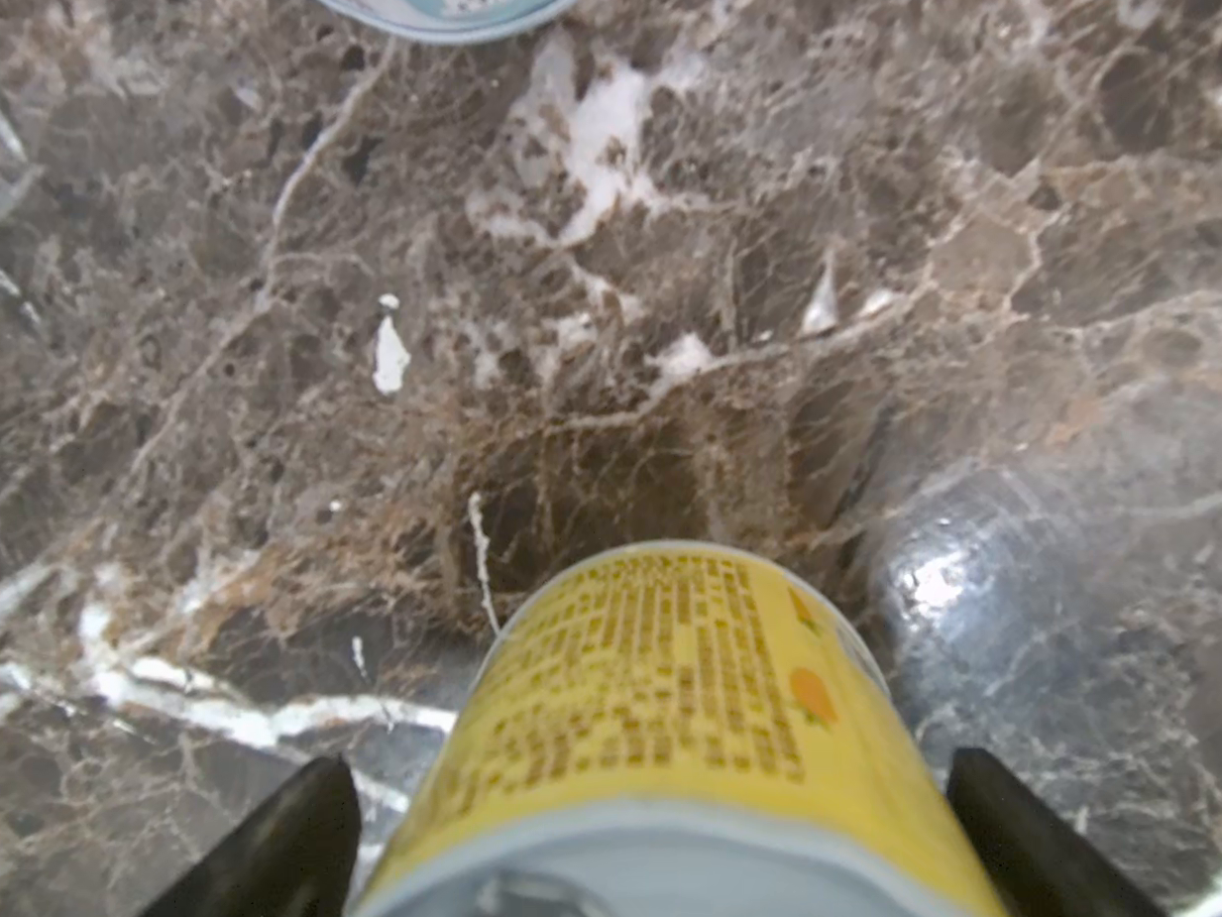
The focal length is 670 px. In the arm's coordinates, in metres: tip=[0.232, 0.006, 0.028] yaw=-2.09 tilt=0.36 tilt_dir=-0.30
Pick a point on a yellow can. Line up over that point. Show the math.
Yellow can: pixel (656, 695)
Where the gripper would land: (651, 708)
Offset right in the image ≈ 0.003 m
Offset up in the image ≈ 0.025 m
Image right, in the arm's axes = (cos(yaw), sin(yaw)) = (cos(-2.09), sin(-2.09)) = (-0.496, -0.868)
Image up, in the arm's axes = (-sin(yaw), cos(yaw)) = (0.868, -0.496)
Move = offset right × image right + offset up × image up = 0.003 × (-0.496, -0.868) + 0.025 × (0.868, -0.496) = (0.020, -0.015) m
New position = tip + move = (0.232, 0.006) + (0.020, -0.015) = (0.252, -0.009) m
Distance to move = √(0.020² + (-0.015)²) = 0.025 m
Already lined up (within 0.02 m)? 0.025 ≥ 0.02, so no
